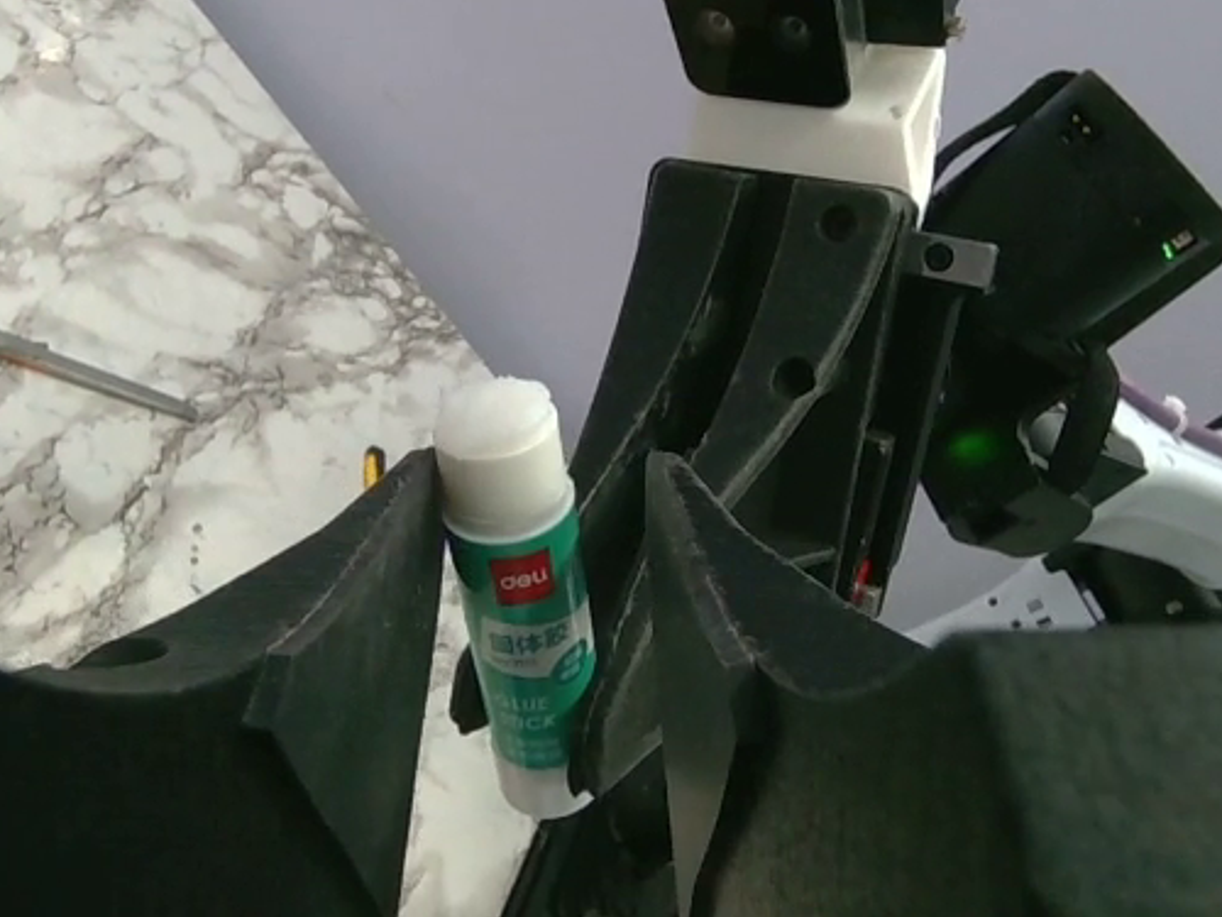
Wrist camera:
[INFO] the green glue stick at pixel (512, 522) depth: 131 mm.
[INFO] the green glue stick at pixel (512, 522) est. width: 18 mm.
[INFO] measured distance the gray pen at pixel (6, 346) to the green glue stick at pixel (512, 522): 459 mm.
